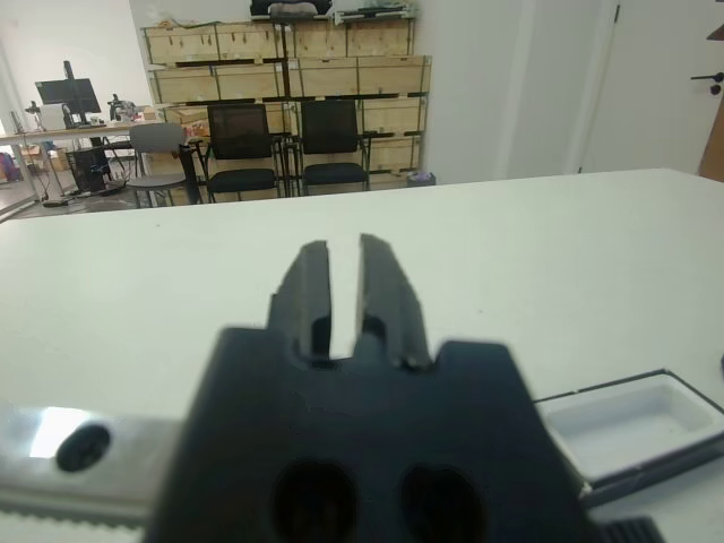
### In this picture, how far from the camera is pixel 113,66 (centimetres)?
286.6 centimetres

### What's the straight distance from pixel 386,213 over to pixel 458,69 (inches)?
93.5 inches

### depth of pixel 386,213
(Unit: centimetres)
54.3 centimetres

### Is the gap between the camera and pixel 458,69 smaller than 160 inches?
Yes

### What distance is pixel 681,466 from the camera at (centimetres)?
15.5 centimetres

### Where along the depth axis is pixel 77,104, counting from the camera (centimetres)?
282.6 centimetres

